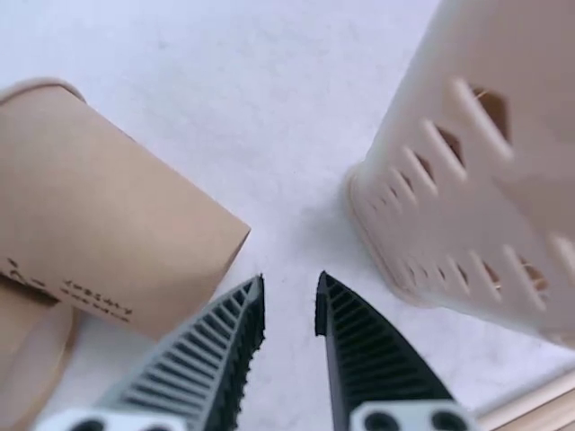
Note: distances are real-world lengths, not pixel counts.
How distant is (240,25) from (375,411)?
16.6 cm

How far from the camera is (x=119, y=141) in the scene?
135 mm

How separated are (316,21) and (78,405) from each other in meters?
0.198

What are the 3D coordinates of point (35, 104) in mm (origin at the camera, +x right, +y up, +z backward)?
(-73, 32, -124)

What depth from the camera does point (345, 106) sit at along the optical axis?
0.597 feet

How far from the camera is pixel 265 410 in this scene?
0.172 m

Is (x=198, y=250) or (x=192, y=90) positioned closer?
(x=198, y=250)

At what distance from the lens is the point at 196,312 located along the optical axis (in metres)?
0.129

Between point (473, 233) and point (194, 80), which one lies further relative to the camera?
point (194, 80)

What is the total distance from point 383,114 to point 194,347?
0.429 feet

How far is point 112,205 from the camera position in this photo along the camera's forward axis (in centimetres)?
12.5

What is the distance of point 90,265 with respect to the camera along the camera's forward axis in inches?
4.87

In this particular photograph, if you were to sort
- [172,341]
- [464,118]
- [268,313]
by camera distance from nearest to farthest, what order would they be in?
[464,118] < [172,341] < [268,313]

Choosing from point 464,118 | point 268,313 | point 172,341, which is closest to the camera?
point 464,118

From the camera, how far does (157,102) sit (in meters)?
0.184

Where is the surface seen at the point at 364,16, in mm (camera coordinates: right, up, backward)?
(39, 87, -184)

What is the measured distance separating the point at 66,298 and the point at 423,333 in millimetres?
138

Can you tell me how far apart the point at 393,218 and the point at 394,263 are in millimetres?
32

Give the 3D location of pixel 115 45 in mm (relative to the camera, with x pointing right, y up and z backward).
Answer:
(-74, 75, -186)

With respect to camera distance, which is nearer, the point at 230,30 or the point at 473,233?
the point at 473,233

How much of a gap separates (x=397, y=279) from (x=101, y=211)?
0.116 meters

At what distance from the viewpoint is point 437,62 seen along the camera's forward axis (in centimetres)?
7.1

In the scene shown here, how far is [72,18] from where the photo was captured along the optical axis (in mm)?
187
